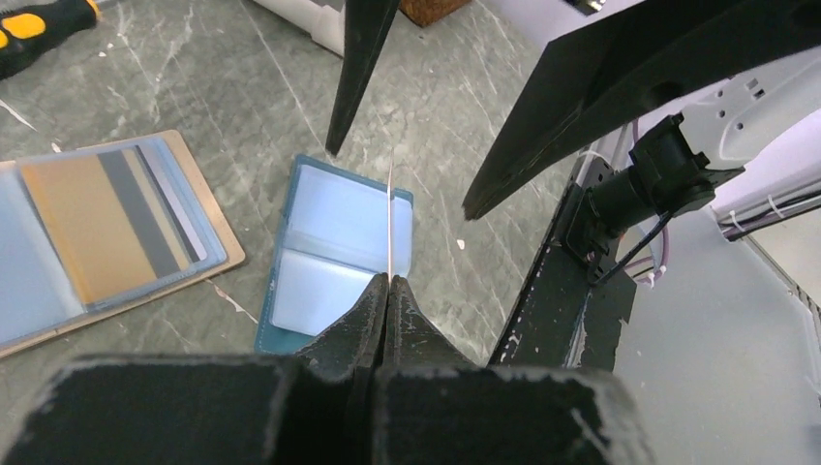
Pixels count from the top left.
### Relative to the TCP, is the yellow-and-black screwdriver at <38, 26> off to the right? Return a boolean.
false

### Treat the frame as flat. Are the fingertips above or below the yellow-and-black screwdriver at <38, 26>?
below

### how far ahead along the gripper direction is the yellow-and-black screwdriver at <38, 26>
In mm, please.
171 millimeters

